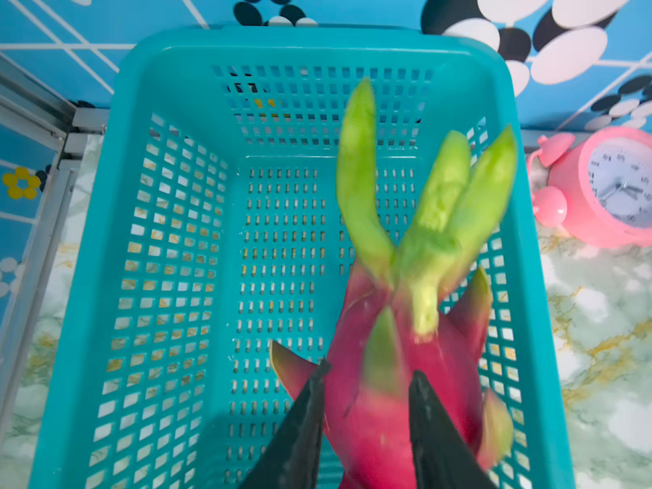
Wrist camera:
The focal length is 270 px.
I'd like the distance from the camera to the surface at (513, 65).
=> 21.6 cm.
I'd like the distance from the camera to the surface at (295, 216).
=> 27.6 cm.
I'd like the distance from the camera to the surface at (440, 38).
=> 17.8 cm.
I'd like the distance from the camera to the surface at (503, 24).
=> 18.5 cm.
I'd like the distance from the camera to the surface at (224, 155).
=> 27.5 cm.
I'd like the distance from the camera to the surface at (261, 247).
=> 27.1 cm.
